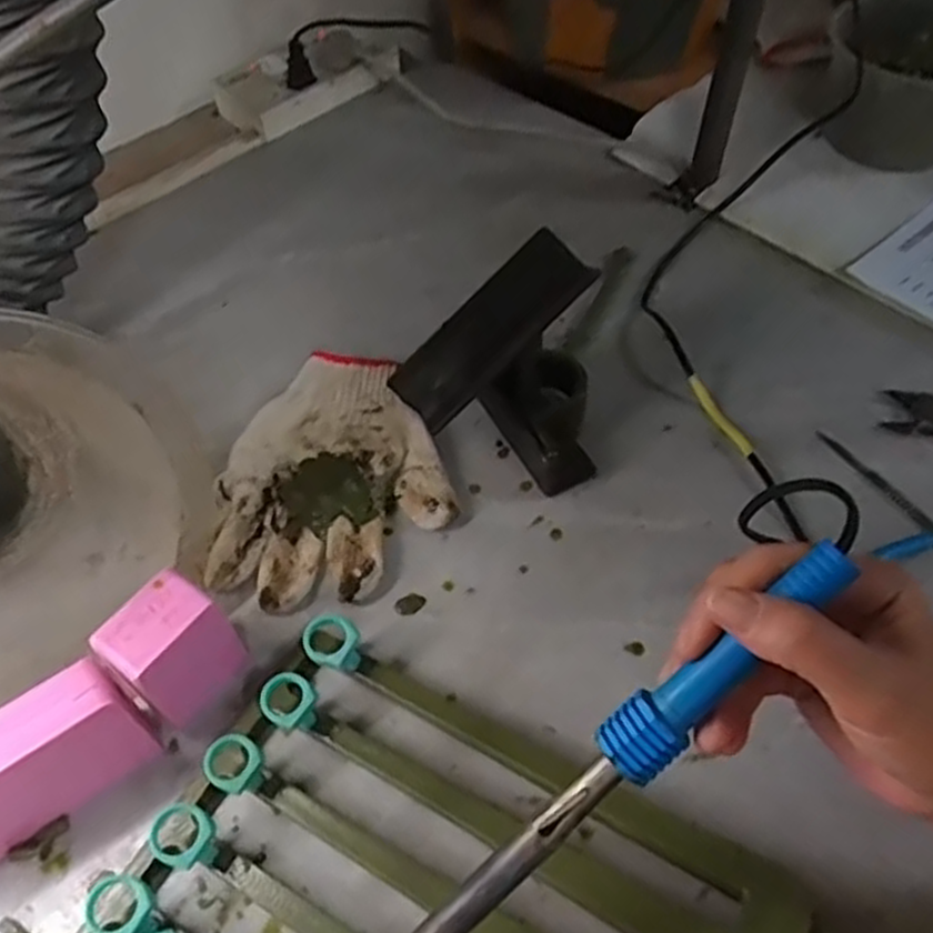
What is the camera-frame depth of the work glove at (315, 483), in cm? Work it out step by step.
Edges: (340, 354), (342, 601)
Real size across the view ≈ 15.8 cm
Size in the image = √((342 − 340)² + (601 − 354)²) = 247 px
Focal length ≈ 850 px
Depth = focal length × real size ÷ size in the image = 850 × 15.8 ÷ 247 = 54.4 cm
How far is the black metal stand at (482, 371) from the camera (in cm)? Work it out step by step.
Edges: (430, 434), (597, 270)
Real size across the view ≈ 14.3 cm
Size in the image = √((597 − 430)² + (434 − 270)²) = 234 px
Depth = focal length × real size ÷ size in the image = 850 × 14.3 ÷ 234 = 51.9 cm
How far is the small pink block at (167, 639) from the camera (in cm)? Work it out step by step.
Edges: (126, 602), (218, 699)
Real size across the view ≈ 7.0 cm
Size in the image = √((218 − 126)² + (699 − 602)²) = 134 px
Depth = focal length × real size ÷ size in the image = 850 × 7.0 ÷ 134 = 44.4 cm
